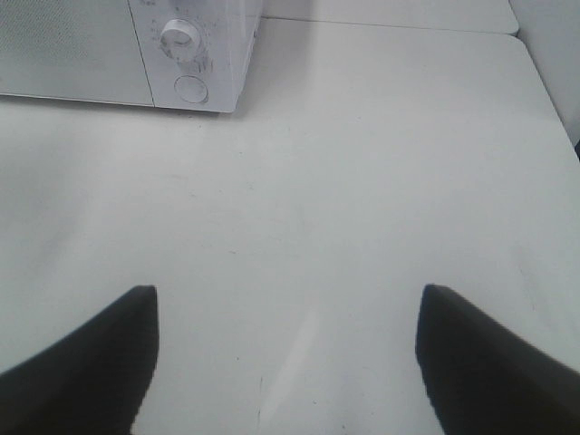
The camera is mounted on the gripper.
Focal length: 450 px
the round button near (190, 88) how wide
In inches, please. 1.4
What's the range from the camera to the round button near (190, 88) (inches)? 19.6
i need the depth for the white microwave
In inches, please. 18.4
